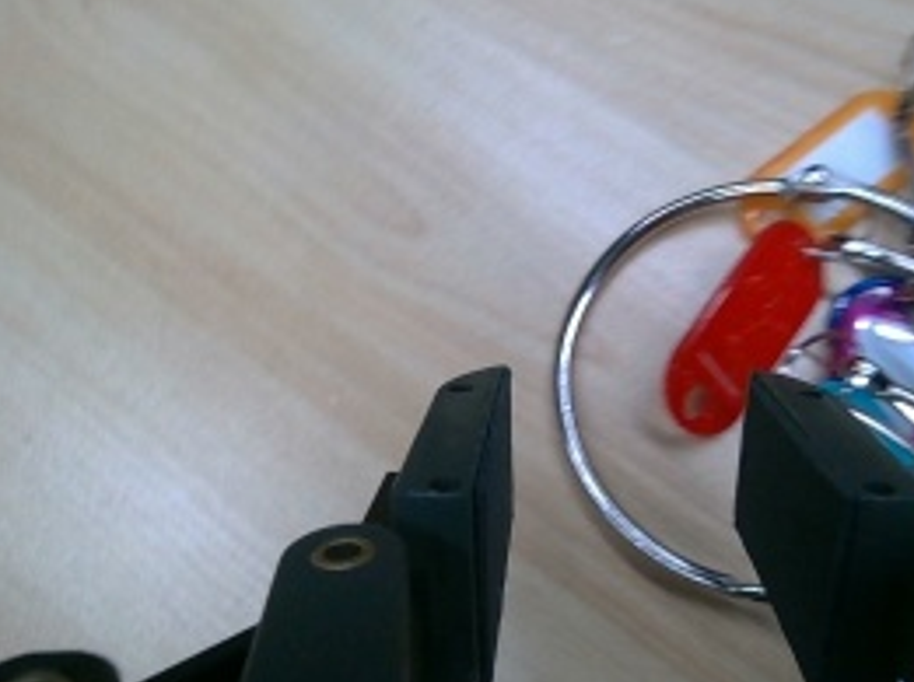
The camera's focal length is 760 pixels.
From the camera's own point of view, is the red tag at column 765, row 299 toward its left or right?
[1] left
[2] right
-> [2]
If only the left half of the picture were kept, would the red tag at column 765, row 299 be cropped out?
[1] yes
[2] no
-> [1]
